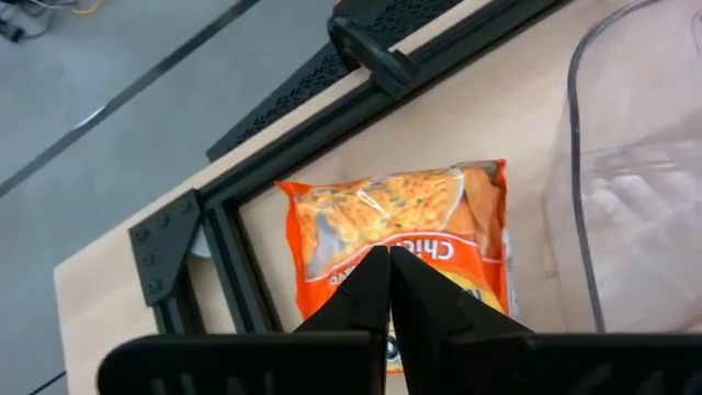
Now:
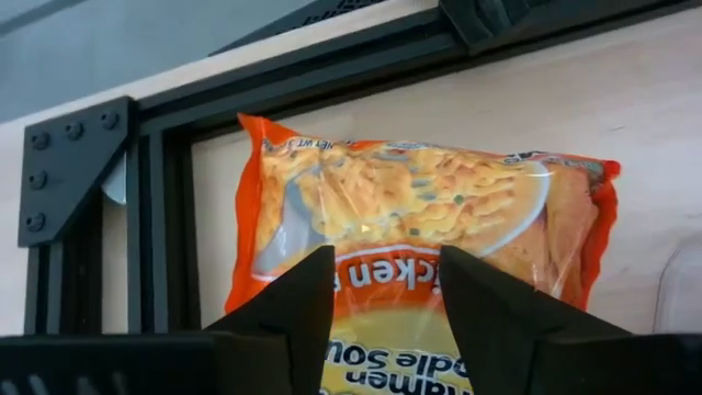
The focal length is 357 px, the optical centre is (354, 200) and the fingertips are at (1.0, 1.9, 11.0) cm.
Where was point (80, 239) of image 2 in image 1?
[183, 291]
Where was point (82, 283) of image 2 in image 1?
[192, 323]
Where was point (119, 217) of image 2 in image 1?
[204, 270]
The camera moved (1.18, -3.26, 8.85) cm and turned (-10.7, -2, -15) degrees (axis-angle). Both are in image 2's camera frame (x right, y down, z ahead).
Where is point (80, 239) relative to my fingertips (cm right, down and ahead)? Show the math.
Same point in image 1: (183, 291)
Lens distortion: small
Corrected for the turn = (183, 291) rotated by (10.7, 2, 15) degrees = (192, 179)
Disparity in x = 192 - 80 = 112 px
Pixels from centre = 192 - 354 = -162 px
Depth = (focal length * move right - pixels from centre * move ahead) / disparity = (357 * 1.18 - (-162) * 8.85) / 112 = (421.26 - (-1433.7)) / 112 = 1854.96 / 112 = 16.6 cm
Right of the camera ~ -12.9 cm
Down from the camera ~ 1.9 cm
From the fingertips = (right, down, depth) - fingertips = (-12.9, 1.9, 16.6) - (1.0, 1.9, 11.0) = (-13.9, 0.0, 5.6) cm
If I closed now, would that point be between the fingertips? no
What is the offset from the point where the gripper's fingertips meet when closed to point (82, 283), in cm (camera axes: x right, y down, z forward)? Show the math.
Same point in image 1: (192, 323)
Lens distortion: small
Corrected for the turn = (192, 323) rotated by (10.7, 2, 15) degrees = (195, 210)
Disparity in x = 195 - 82 = 113 px
Pixels from centre = 195 - 354 = -159 px
Depth = (focal length * move right - pixels from centre * move ahead) / disparity = (357 * 1.18 - (-159) * 8.85) / 113 = (421.26 - (-1407.15)) / 113 = 1828.41 / 113 = 16.2 cm
Right of the camera ~ -12.5 cm
Down from the camera ~ 3.8 cm
From the fingertips = (right, down, depth) - fingertips = (-12.5, 3.8, 16.2) - (1.0, 1.9, 11.0) = (-13.5, 1.9, 5.2) cm
If I closed now, would that point be between the fingertips? no
